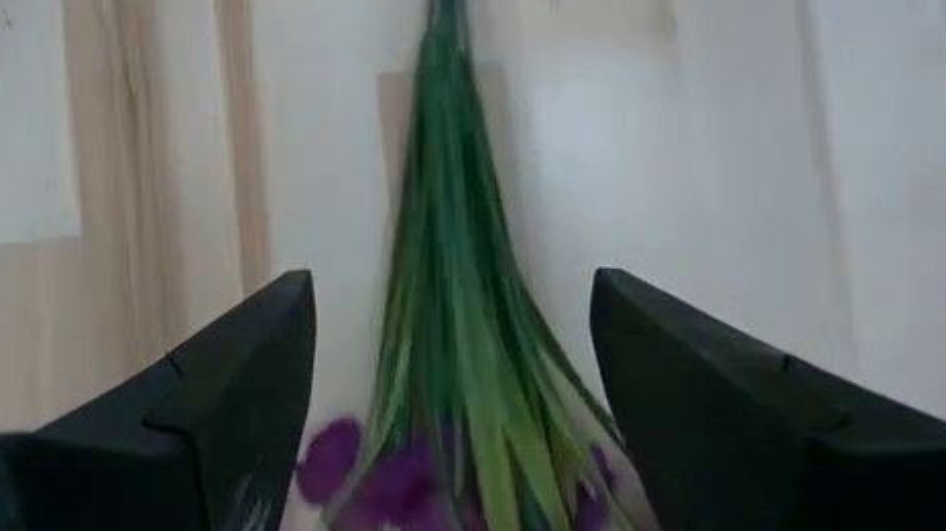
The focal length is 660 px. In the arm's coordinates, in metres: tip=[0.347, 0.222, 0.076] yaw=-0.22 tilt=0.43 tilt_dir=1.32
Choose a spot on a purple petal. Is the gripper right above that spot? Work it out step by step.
Purple petal: pixel (324, 470)
Spot straight below the gripper: (425, 271)
Error right in the image ≈ -0.029 m
Error up in the image ≈ -0.058 m
Image right, in the arm's axes = (cos(yaw), sin(yaw)) = (cos(-0.22), sin(-0.22)) = (0.976, -0.218)
Image up, in the arm's axes = (-sin(yaw), cos(yaw)) = (0.218, 0.976)
Move = error right · image right + error up · image up = -0.029 · (0.976, -0.218) + (-0.058) · (0.218, 0.976) = (-0.041, -0.050) m
New position = tip + move = (0.347, 0.222) + (-0.041, -0.050) = (0.306, 0.172) m
Length of the move = √((-0.041)² + (-0.050)²) = 0.065 m
Lined up (within 0.02 m)? 0.065 ≥ 0.02, so no
